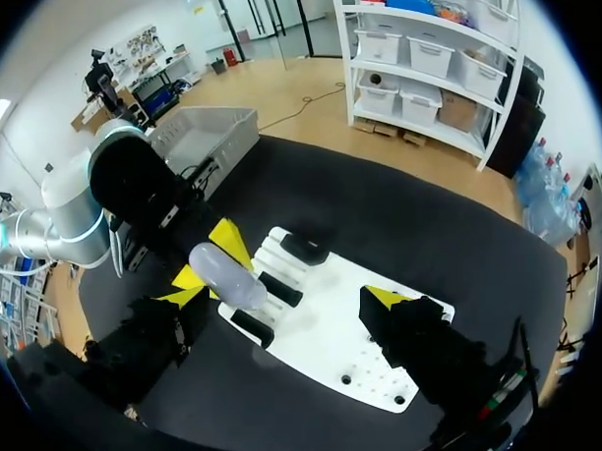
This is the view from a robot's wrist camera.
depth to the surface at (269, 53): 112 inches
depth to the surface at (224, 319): 10 inches
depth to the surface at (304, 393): 8 inches
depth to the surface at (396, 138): 55 inches
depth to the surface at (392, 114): 50 inches
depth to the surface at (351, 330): 9 inches
